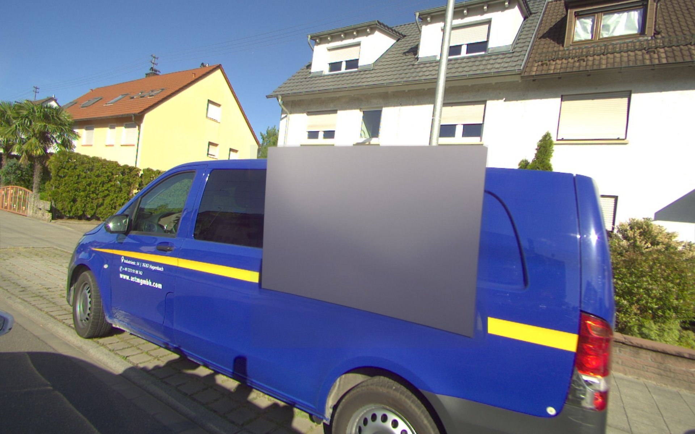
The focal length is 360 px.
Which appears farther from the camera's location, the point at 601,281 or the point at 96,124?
the point at 96,124

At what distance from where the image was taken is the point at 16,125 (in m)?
17.0

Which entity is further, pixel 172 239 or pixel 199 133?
pixel 199 133

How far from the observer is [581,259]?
5.06 ft

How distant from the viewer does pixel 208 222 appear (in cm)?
287

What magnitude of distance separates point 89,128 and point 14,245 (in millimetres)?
21141

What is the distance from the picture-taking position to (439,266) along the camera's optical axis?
1.84 m

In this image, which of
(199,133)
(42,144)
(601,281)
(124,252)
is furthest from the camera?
(199,133)

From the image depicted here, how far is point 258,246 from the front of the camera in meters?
2.42

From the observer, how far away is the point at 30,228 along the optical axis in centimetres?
1140

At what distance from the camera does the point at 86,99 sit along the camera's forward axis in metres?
31.4

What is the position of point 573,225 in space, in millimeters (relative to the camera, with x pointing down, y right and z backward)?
(-4, 1001, -1594)

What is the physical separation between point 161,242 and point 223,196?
707 millimetres

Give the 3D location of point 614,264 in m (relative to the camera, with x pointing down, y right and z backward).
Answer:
(0.15, 1.12, -1.51)

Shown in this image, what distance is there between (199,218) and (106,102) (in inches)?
1209

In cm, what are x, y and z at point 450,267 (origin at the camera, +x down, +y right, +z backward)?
(20, 51, -179)

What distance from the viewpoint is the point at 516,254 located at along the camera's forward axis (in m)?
1.68

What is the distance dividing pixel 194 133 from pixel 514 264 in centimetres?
2547

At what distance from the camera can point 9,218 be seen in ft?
44.2

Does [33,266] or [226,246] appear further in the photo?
[33,266]

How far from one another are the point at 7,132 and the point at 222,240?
2135 centimetres

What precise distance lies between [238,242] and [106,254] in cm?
184

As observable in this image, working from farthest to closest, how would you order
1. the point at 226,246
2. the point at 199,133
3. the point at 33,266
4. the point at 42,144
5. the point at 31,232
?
the point at 199,133
the point at 42,144
the point at 31,232
the point at 33,266
the point at 226,246
